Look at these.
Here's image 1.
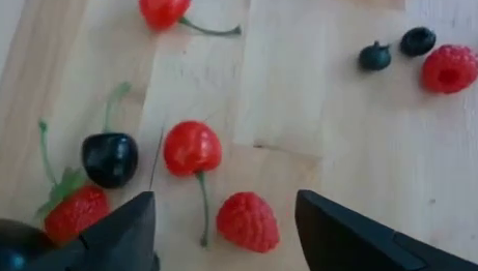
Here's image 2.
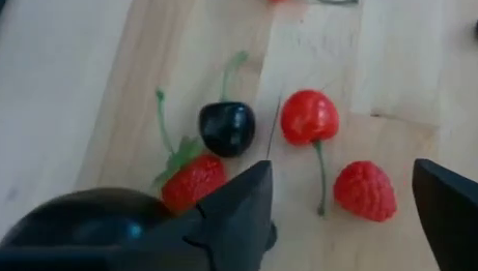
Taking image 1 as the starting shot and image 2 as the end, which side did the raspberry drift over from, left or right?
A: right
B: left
B
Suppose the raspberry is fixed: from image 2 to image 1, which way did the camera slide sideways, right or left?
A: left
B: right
B
